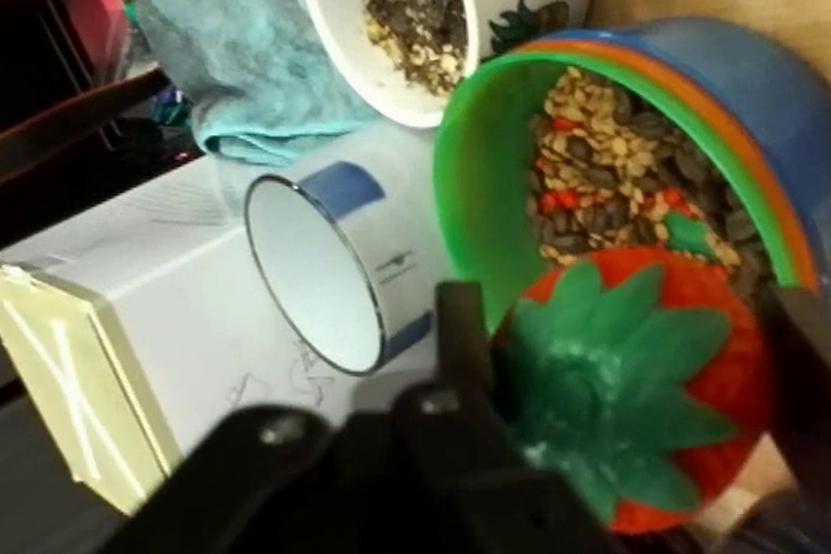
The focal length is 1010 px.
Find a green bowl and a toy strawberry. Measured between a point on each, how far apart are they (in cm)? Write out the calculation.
Green bowl: pixel (484, 150), depth ≈ 29.3 cm
Toy strawberry: pixel (631, 343), depth ≈ 14.5 cm
Difference across the image ≈ 4.3 cm
Depth difference = 29.3 - 14.5 = 14.8 cm
Total distance = √(difference across the image² + depth difference²) = √(4.3² + 14.8²) = 15.4 cm
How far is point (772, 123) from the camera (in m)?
0.232
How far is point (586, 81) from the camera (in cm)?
28.4
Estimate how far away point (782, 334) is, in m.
0.157
